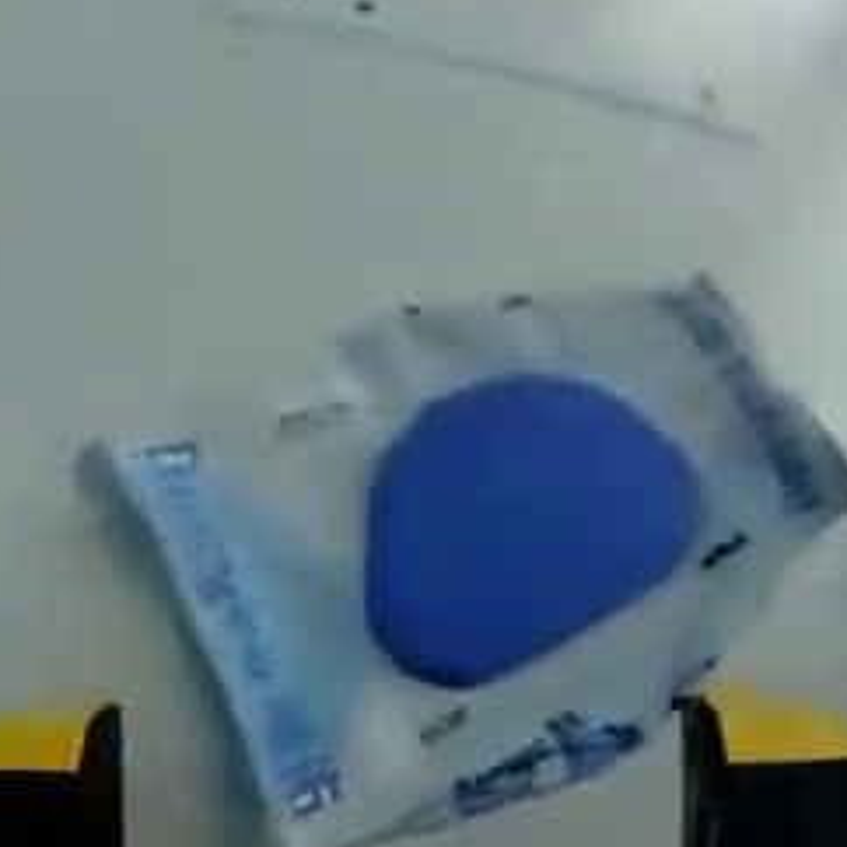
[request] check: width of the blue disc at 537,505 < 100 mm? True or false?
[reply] True
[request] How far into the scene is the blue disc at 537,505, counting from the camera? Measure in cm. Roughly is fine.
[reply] 19 cm
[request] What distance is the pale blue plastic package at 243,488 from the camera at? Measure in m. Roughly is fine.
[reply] 0.17 m
